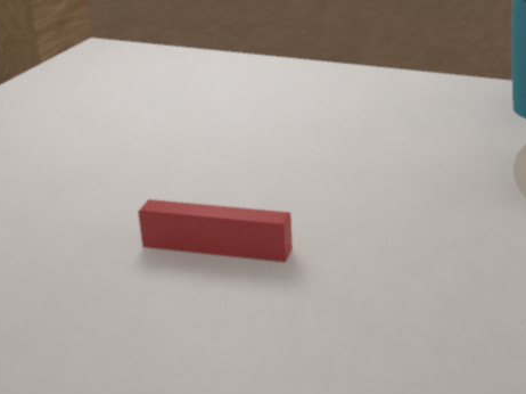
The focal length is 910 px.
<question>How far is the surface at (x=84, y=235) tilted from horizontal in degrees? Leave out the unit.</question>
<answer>0</answer>
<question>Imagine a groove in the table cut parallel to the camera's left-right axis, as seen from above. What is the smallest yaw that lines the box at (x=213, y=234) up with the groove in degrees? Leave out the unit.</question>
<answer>16</answer>
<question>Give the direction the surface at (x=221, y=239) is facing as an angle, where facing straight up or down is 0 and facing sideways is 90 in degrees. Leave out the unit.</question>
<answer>90</answer>
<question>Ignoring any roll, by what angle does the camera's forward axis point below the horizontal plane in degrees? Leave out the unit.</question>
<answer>27</answer>
